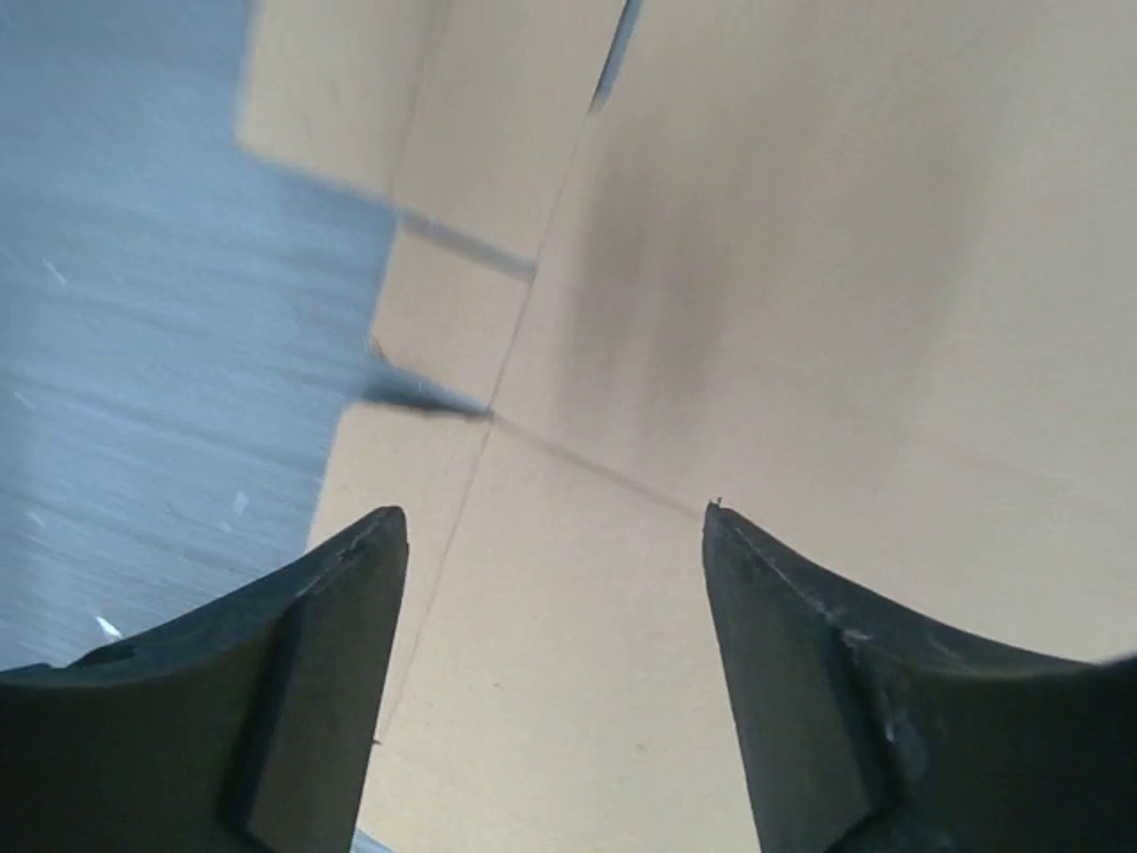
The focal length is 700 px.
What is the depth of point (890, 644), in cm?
7.4
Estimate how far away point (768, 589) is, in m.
0.101
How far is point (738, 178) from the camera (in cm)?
23.4
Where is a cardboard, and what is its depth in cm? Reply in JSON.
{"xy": [448, 311], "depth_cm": 27.4}
